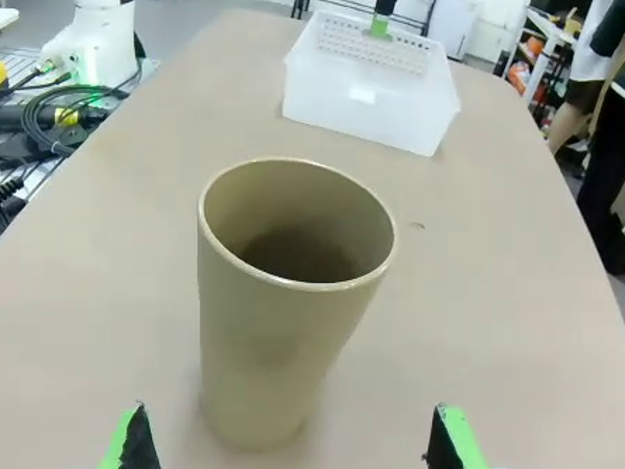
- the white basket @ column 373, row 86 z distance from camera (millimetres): 550
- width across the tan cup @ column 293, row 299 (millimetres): 72
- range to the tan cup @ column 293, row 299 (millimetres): 188
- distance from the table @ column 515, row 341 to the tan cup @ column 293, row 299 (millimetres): 292
